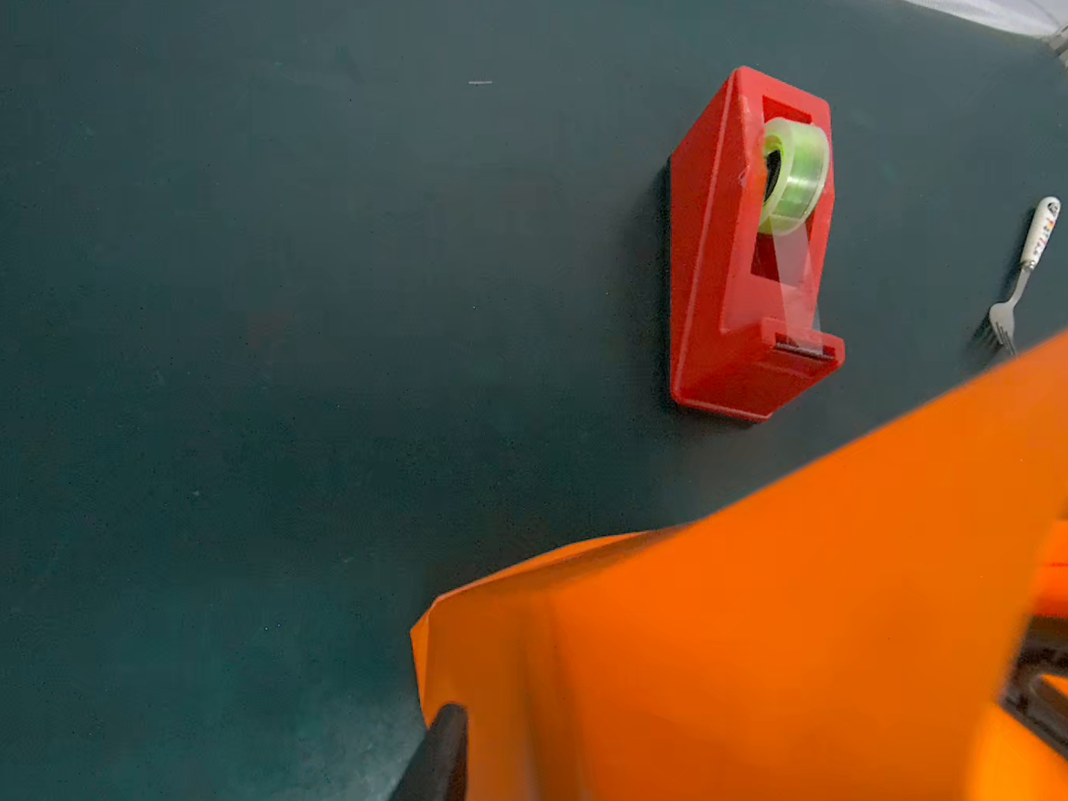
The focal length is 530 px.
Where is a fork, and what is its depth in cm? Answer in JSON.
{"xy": [1003, 312], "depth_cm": 38.2}
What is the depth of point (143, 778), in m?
0.178
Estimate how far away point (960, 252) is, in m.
0.390
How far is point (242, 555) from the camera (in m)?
0.204
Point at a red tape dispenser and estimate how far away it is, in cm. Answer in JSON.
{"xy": [751, 165], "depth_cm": 24.8}
